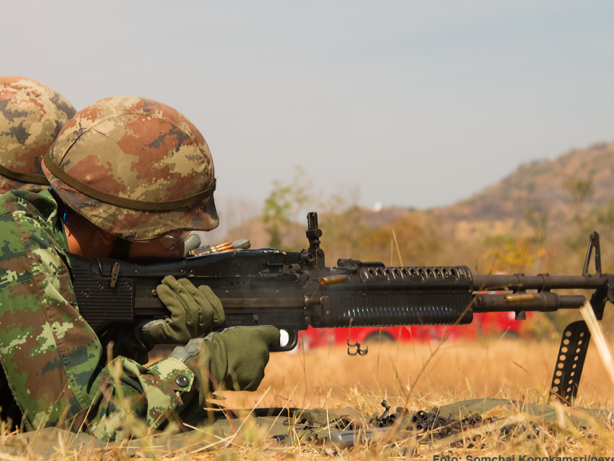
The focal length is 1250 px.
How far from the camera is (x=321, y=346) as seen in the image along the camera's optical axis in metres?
29.1

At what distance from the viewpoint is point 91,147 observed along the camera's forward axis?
260 inches

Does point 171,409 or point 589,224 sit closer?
point 171,409

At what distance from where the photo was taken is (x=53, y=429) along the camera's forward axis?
4885mm

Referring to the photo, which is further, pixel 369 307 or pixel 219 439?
pixel 369 307

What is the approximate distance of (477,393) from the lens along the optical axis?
11.6 meters

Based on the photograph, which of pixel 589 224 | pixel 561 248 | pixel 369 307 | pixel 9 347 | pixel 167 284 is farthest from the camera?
pixel 589 224

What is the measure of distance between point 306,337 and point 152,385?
23994 millimetres

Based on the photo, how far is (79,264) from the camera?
677 cm

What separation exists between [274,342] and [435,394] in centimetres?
281

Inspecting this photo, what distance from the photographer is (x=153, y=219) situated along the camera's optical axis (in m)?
6.77

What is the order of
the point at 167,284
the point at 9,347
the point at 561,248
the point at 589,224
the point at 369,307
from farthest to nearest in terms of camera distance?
the point at 589,224 → the point at 561,248 → the point at 369,307 → the point at 167,284 → the point at 9,347

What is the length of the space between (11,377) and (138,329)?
73.2 inches

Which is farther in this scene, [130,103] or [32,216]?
[130,103]

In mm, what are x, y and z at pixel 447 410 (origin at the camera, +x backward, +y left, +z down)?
(-7265, -816, 1047)

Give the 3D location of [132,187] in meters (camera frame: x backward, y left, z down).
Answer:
(-6.60, 0.93, -0.23)

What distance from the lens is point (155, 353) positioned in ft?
103

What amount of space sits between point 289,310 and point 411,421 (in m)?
1.86

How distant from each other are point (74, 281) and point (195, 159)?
953mm

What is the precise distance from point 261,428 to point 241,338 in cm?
52

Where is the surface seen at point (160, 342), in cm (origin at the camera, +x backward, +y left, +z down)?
(-665, 78, 60)

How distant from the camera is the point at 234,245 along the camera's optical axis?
892cm

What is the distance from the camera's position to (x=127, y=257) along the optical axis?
23.7 ft
